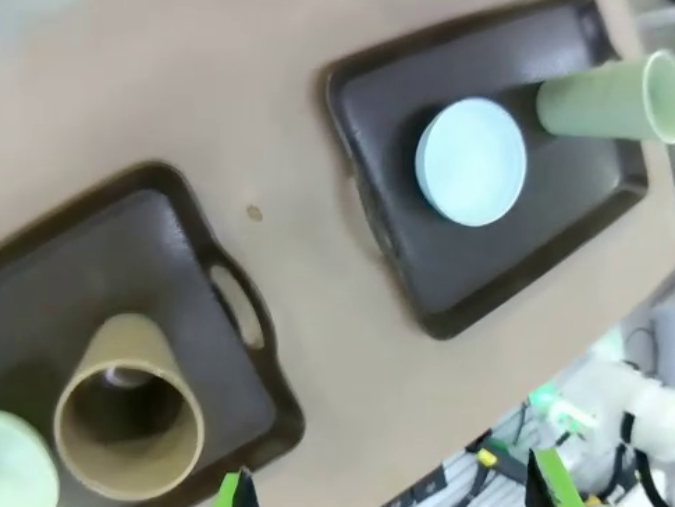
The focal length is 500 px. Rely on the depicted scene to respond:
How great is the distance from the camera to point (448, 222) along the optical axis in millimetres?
493

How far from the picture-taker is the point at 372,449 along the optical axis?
0.54m

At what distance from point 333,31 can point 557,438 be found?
737mm

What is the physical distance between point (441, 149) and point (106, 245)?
30.4 centimetres

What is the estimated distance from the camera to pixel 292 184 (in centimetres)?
45.5

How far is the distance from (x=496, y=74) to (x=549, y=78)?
0.216ft

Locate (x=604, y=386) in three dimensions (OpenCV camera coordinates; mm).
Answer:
(428, 208, 711)

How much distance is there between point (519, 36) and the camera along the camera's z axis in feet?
1.63

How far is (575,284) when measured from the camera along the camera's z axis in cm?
62.3

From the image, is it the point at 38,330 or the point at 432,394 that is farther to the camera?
the point at 432,394

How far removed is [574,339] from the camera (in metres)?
0.64

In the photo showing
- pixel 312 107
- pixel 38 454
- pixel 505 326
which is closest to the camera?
pixel 38 454

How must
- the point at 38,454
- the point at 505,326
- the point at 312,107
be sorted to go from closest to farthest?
the point at 38,454 → the point at 312,107 → the point at 505,326

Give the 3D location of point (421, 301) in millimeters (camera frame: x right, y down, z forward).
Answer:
(82, 47, 493)

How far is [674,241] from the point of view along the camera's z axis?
0.71 m

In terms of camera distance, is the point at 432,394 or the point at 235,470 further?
the point at 432,394

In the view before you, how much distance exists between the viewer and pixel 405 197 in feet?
1.53

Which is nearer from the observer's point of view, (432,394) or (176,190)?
(176,190)

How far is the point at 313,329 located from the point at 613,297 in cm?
45.8

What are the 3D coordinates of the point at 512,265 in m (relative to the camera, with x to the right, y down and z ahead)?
(0.195, 0.012, 0.541)

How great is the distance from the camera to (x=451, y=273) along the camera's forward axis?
50.4cm

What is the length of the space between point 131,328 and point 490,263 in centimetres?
36.5

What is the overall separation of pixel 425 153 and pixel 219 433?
0.32m
